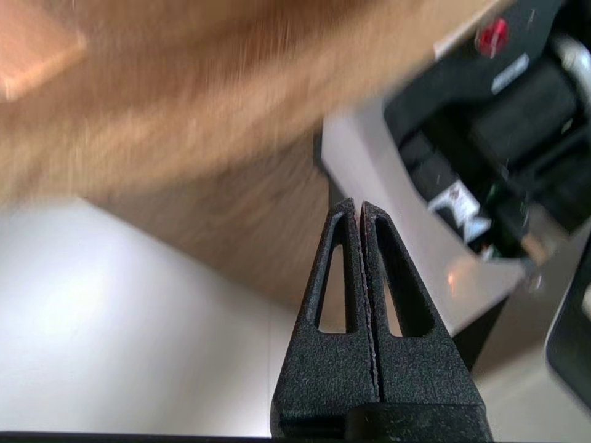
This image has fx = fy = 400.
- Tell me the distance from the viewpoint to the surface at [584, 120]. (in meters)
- About 0.499 m.
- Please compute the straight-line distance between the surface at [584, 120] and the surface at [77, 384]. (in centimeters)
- Around 76.5 cm.
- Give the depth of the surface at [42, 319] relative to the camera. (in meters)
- I'd estimate 0.590 m.
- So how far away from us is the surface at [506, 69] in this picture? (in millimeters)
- Around 465 mm.
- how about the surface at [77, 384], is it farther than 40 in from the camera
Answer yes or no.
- no
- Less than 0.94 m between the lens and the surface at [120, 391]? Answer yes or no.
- yes
